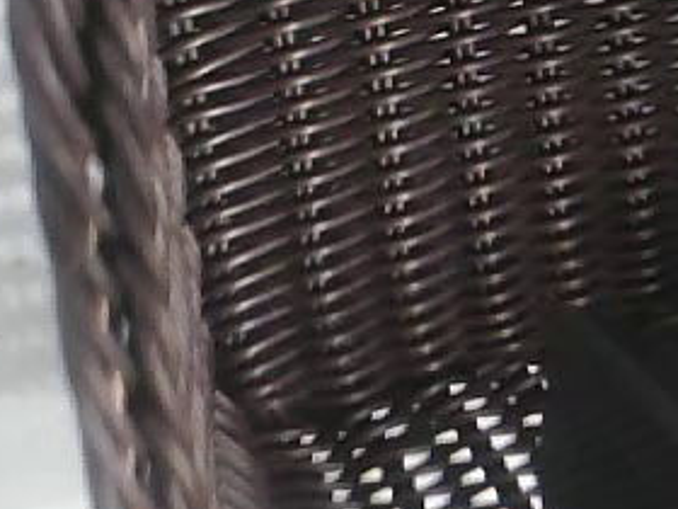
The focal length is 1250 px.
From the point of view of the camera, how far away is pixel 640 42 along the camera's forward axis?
286 millimetres

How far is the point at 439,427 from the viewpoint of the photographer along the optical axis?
289mm

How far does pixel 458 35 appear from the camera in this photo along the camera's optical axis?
0.877 ft

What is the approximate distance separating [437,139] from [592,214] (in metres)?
0.05

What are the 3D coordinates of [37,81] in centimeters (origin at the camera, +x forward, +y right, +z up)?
(15.0, -3.7, 2.1)

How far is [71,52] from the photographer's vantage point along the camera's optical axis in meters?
0.15

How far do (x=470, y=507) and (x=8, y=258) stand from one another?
11.2cm

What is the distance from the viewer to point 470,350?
29.7cm

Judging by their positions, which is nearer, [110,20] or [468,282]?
[110,20]

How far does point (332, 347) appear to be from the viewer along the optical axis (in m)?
0.28

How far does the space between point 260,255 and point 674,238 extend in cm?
10.6

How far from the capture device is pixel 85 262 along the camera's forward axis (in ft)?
0.53

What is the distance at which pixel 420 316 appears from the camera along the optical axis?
28.9cm

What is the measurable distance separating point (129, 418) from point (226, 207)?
0.09 metres

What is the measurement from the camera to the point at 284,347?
0.28m

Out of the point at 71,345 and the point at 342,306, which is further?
the point at 342,306

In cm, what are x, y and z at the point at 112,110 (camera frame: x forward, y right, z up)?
(15.2, -2.8, 1.8)

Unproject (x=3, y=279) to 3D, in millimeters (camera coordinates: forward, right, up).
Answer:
(274, -74, -6)

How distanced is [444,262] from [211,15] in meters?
0.08

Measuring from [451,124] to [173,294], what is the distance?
0.393 ft

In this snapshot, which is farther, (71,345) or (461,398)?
(461,398)
